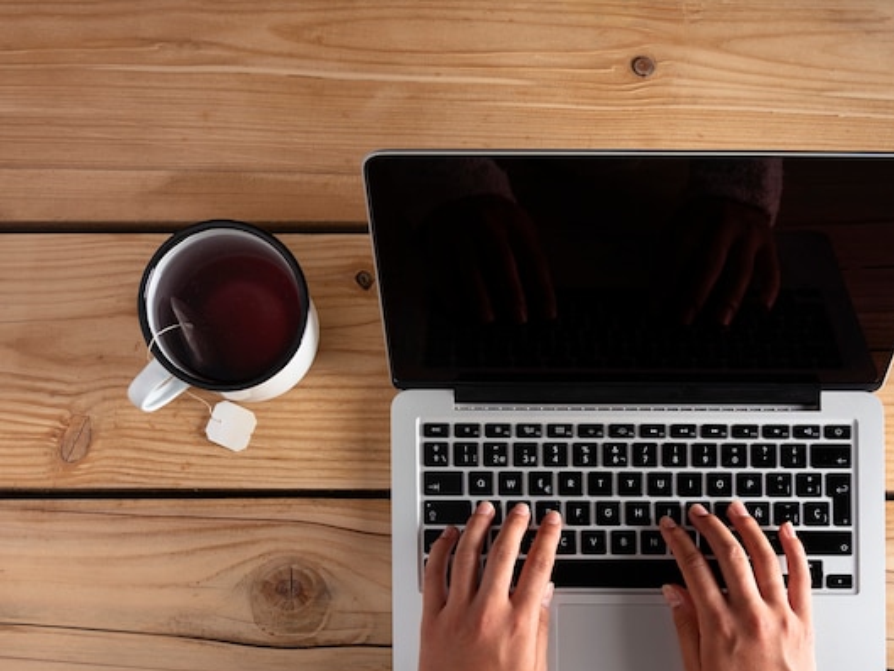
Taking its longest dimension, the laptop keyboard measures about 26.1 centimetres.
